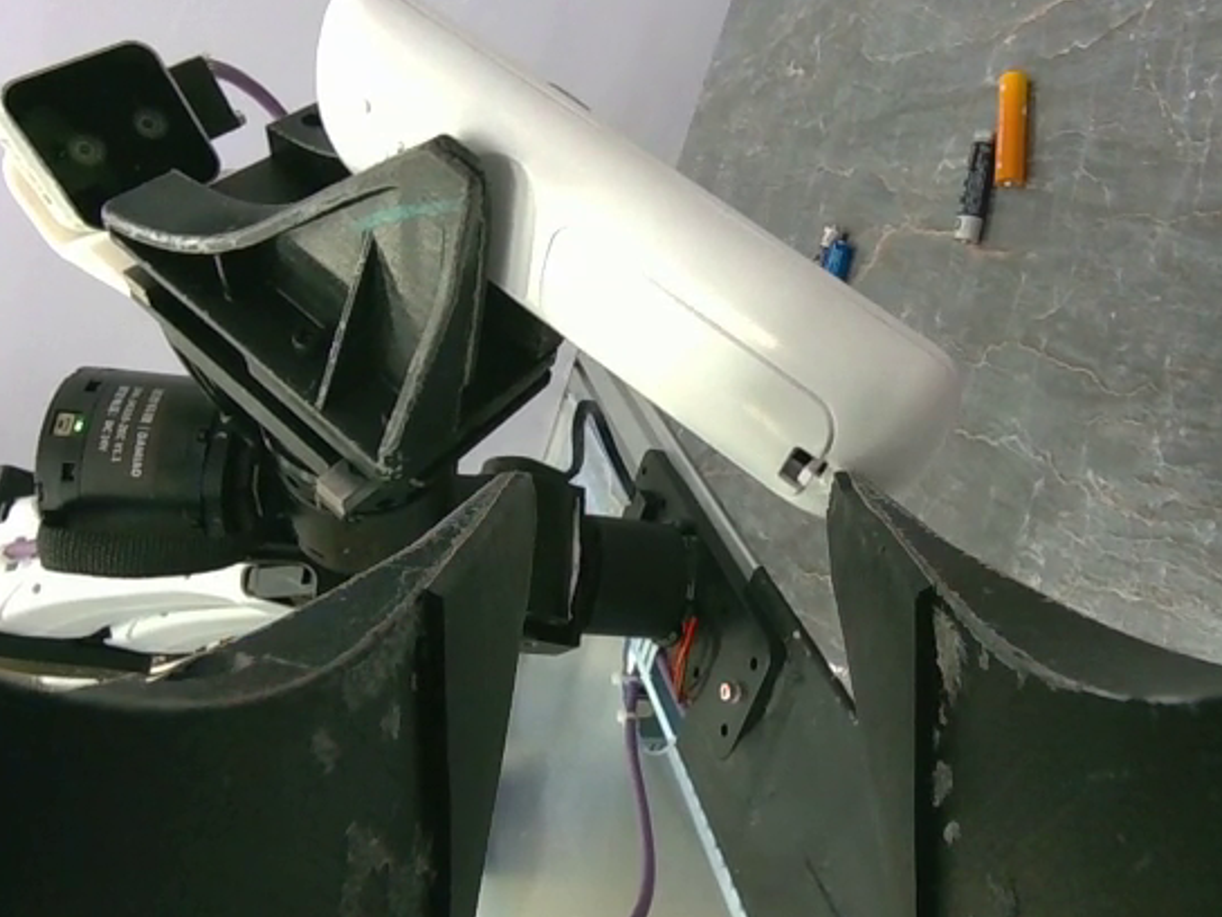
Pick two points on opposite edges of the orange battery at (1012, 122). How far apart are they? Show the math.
Actual span ≈ 4.4 cm
Edge pixels: (1009, 186), (1015, 71)
Span in pixels = √((1015 - 1009)² + (186 - 71)²) = 115 px
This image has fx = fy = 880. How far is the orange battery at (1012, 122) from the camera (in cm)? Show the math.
Distance = focal length · actual span / span in pixels = 880 · 4.4 / 115 = 33.7 cm
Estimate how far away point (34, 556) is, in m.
0.397
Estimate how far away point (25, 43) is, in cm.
54.5
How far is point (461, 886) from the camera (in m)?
0.100
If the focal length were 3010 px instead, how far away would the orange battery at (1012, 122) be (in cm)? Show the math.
Distance = focal length · actual span / span in pixels = 3010 · 4.4 / 115 = 115.2 cm
